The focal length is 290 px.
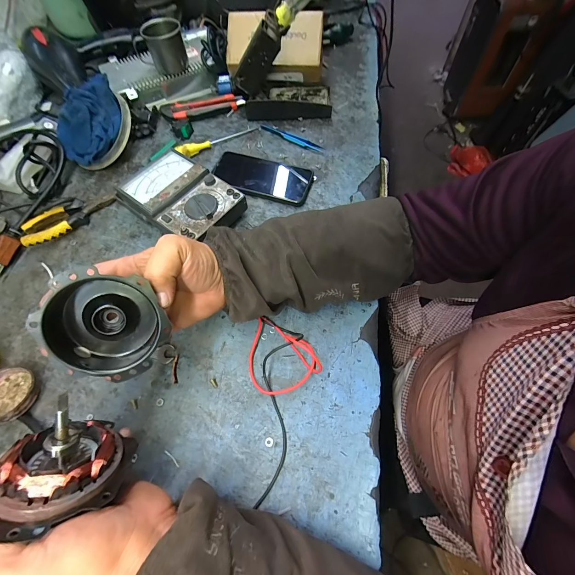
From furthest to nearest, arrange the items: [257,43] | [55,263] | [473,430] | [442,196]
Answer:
1. [257,43]
2. [55,263]
3. [442,196]
4. [473,430]

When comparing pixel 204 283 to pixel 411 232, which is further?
pixel 411 232

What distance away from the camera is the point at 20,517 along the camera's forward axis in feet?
0.591

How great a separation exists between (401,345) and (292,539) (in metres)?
0.450

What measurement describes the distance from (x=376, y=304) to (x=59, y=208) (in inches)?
19.64

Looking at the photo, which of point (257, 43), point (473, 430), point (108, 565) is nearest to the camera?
point (108, 565)

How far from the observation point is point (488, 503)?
237mm

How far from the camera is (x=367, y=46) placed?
695 mm

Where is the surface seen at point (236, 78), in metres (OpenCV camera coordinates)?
(-0.090, -0.366, 0.500)

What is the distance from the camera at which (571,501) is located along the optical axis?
0.177 meters

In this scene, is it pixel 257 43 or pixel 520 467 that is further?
pixel 257 43

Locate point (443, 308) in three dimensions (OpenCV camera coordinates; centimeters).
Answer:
(33.0, 4.5, 60.2)

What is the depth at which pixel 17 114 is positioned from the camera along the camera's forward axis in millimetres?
544

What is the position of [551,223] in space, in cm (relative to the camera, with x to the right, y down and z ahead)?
(19.3, -4.7, 20.9)

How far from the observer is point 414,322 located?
1.947 ft

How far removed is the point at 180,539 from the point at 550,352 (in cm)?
28.9

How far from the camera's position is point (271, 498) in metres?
0.284

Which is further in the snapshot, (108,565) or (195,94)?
(195,94)

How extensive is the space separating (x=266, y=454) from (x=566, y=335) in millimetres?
280

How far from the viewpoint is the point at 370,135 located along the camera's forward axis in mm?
514

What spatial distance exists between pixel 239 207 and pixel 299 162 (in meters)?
0.153

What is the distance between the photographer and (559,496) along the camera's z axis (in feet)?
0.600

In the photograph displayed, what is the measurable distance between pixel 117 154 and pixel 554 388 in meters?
0.635
